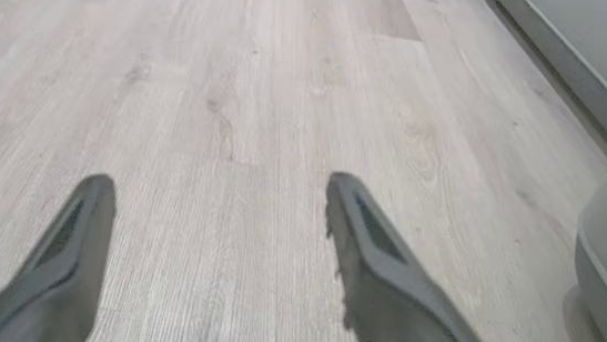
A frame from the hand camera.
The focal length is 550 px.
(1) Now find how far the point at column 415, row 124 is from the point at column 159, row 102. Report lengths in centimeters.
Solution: 50.2 cm
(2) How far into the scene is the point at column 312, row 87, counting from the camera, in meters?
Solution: 1.140 m
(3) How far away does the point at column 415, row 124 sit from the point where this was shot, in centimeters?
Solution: 110.2 cm
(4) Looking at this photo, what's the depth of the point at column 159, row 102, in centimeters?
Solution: 97.8 cm
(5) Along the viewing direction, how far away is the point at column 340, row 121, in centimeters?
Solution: 105.8 cm
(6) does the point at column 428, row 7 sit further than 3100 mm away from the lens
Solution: No
